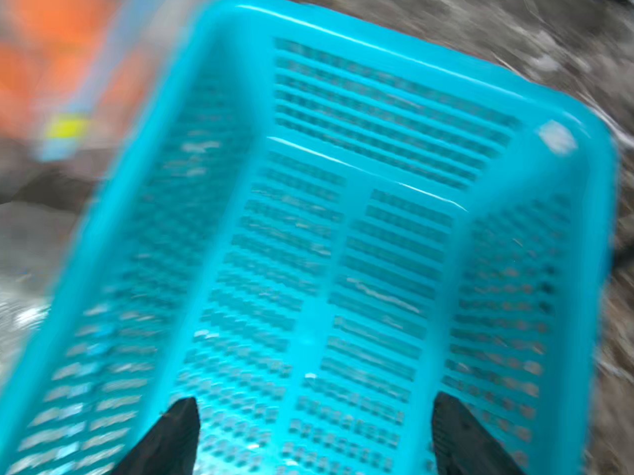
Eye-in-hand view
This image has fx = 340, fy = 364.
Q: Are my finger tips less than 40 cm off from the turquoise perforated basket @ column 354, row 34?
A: Yes.
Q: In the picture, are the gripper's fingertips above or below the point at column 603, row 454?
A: Above.
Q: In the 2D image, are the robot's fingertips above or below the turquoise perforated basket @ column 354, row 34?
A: Below.
